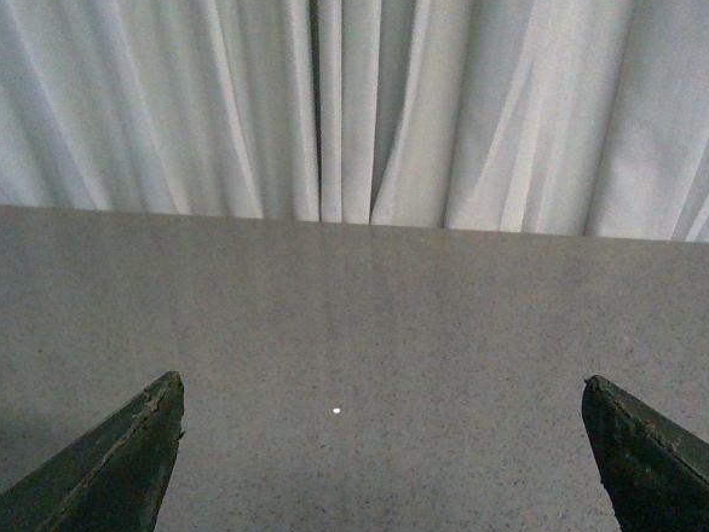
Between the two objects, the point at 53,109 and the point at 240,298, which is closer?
the point at 240,298

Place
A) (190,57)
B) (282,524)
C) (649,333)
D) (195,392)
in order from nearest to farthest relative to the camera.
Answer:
(282,524) → (195,392) → (649,333) → (190,57)

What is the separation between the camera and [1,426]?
1.262ft

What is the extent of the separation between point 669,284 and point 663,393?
0.192 metres

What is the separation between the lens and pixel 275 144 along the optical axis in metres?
0.671

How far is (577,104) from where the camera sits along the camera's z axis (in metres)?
0.581

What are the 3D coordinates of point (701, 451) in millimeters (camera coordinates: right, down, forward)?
(54, 29, 75)

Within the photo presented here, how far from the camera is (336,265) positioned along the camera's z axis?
60.2cm

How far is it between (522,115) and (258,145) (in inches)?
13.76

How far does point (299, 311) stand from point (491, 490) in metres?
0.266

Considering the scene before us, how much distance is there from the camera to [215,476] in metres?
0.341

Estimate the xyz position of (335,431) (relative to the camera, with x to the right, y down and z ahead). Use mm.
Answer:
(-15, 131, 376)

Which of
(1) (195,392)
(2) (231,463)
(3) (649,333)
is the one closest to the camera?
(2) (231,463)

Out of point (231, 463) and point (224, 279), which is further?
point (224, 279)

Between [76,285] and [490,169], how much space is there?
1.721 feet

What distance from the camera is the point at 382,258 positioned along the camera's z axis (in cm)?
61.4

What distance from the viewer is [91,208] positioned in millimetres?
769

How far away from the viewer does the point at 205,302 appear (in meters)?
0.534

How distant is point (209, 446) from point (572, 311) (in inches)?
15.06

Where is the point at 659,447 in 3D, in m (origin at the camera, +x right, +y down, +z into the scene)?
(0.049, 0.029, 0.077)

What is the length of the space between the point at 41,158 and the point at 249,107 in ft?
1.217

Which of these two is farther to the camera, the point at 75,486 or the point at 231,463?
the point at 231,463

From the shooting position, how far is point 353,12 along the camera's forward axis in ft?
1.728
